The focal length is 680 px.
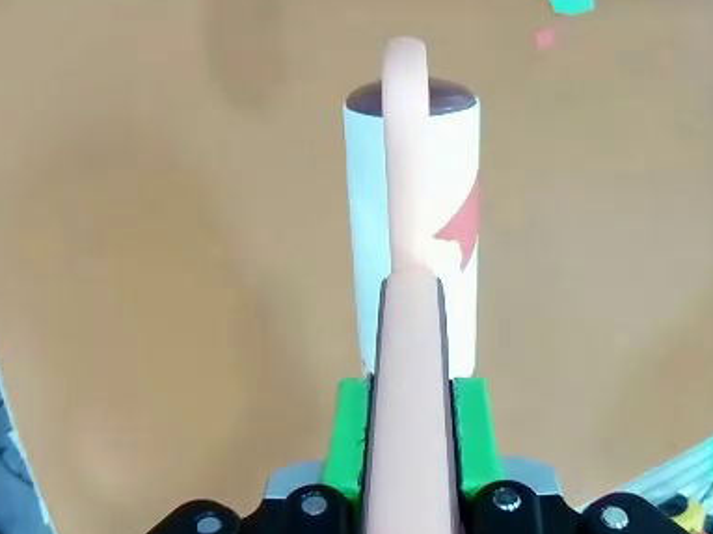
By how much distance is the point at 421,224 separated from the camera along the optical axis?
156 millimetres

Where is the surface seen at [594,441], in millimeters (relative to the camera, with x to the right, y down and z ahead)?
(224, 168, 600)

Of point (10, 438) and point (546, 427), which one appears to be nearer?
point (546, 427)

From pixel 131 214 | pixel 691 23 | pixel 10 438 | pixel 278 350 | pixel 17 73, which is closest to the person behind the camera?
pixel 17 73

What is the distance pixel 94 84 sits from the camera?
34.9 cm

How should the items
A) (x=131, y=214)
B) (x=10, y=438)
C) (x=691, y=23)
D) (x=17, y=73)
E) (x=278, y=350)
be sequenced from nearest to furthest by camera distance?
(x=17, y=73), (x=131, y=214), (x=278, y=350), (x=691, y=23), (x=10, y=438)

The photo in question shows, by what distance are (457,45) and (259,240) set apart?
18.2cm

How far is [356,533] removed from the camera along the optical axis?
4.10 inches

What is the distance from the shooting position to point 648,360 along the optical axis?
598 millimetres

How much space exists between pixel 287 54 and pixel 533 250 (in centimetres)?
23.9

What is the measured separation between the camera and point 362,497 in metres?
0.109

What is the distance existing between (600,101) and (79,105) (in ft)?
1.226

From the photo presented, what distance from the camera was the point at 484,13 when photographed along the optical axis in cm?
43.0

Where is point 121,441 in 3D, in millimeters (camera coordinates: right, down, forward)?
(-155, 115, 417)

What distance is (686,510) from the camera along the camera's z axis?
0.822m

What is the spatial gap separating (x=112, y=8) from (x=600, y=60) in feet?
1.154

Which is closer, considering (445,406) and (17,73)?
(445,406)

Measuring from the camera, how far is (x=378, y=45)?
0.407 meters

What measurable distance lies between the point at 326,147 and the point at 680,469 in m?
0.725

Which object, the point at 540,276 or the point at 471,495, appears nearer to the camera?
the point at 471,495

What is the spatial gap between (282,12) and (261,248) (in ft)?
0.474

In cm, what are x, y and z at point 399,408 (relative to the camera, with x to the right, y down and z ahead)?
(0.8, 2.6, 12.1)

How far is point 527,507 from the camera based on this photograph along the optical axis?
0.099 metres
